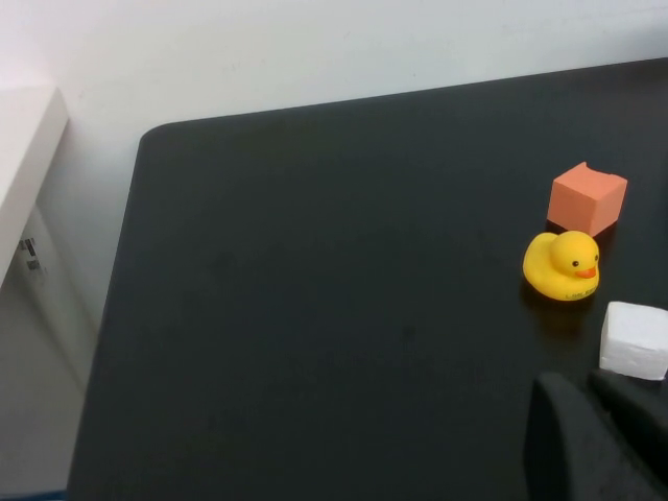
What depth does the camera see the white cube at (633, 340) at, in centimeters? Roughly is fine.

~37 cm

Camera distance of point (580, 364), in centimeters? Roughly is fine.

~39 cm

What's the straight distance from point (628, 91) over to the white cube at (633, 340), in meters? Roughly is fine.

~0.38 m

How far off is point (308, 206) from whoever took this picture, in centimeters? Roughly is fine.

~54 cm

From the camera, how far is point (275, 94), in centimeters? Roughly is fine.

~66 cm

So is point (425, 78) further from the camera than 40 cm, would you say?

yes

